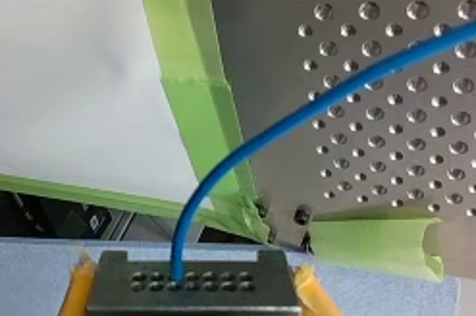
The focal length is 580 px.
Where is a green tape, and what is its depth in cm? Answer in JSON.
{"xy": [376, 245], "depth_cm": 36.6}
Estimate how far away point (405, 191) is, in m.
0.335
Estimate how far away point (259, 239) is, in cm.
43.3
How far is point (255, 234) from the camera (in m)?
0.430
